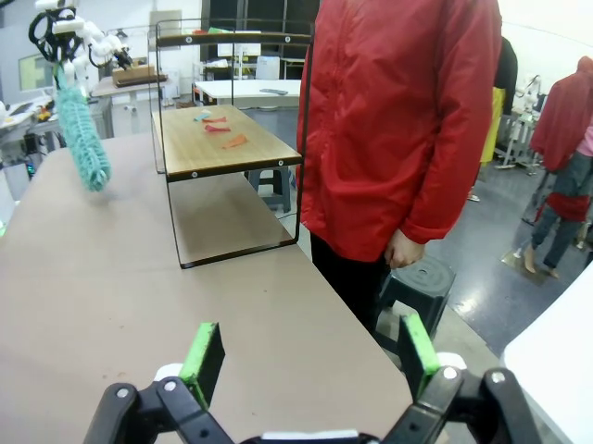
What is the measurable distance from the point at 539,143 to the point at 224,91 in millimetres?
1930

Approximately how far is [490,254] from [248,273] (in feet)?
6.383

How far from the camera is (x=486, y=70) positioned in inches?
15.85

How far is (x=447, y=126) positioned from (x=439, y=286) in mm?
831

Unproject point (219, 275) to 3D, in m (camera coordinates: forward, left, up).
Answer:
(0.500, 0.121, -0.067)

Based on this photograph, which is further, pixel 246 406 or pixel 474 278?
pixel 474 278

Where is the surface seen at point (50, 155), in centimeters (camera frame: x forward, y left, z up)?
(90.7, 85.5, 26.3)

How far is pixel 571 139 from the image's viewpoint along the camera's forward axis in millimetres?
1382

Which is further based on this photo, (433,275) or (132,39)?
(132,39)

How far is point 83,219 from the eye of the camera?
23.43 inches

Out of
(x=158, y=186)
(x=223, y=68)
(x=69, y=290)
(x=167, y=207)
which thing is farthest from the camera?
(x=223, y=68)

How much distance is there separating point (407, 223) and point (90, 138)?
0.681m

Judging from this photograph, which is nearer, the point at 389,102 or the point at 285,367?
the point at 285,367

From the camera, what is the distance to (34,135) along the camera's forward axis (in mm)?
1788

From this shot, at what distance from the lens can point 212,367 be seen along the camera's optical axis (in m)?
0.121

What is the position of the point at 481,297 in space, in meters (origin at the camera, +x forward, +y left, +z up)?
(1.581, -0.985, -0.353)

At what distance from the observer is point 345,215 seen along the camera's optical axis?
2.022 feet

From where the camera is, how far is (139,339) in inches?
14.89

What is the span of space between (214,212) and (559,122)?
1.905m

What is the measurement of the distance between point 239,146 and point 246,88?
63.90 inches

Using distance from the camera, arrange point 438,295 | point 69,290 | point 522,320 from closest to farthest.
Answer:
point 69,290 → point 438,295 → point 522,320

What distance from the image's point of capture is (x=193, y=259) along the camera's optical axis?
1.724ft

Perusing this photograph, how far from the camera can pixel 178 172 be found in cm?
42.4
